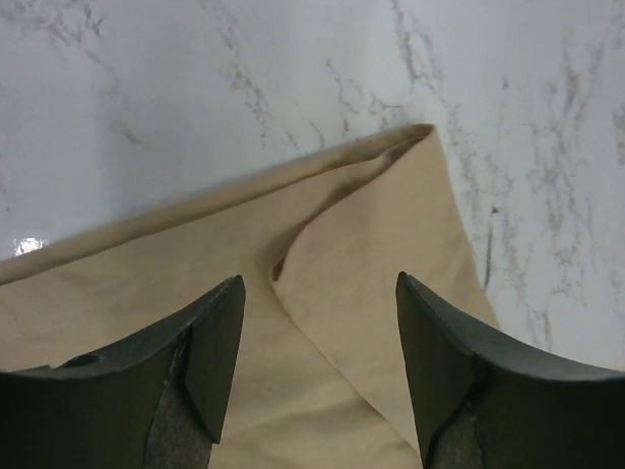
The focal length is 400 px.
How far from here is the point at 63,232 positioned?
163 mm

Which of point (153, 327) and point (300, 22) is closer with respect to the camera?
point (153, 327)

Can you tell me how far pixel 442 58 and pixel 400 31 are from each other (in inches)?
1.28

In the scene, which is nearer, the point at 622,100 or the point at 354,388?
the point at 354,388

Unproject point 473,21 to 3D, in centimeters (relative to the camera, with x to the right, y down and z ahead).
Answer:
(9.7, -12.8, 23.6)

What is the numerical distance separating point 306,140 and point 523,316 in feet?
0.730

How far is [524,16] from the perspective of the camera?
253 millimetres

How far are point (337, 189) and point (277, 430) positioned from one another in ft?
0.451

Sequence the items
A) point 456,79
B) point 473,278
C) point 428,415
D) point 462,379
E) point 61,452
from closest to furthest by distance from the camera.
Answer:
point 61,452 < point 462,379 < point 428,415 < point 456,79 < point 473,278

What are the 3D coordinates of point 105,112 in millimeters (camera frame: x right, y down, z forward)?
(-84, -50, 163)

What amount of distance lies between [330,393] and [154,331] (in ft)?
0.539

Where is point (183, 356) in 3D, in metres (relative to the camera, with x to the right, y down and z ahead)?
(-0.027, 0.026, 0.084)

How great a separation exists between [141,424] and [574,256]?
35.0 centimetres

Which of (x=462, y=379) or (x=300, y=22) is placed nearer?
(x=462, y=379)

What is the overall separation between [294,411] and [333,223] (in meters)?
0.109

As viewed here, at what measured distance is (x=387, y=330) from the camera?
0.244 metres

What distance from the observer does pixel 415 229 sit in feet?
0.754

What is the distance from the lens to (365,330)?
0.775 ft

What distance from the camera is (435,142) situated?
22.1 centimetres

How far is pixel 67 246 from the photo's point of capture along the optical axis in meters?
0.165

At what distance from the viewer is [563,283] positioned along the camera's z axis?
1.036ft

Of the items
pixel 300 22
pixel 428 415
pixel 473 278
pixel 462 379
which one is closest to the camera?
pixel 462 379

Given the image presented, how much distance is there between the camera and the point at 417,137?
0.223 meters
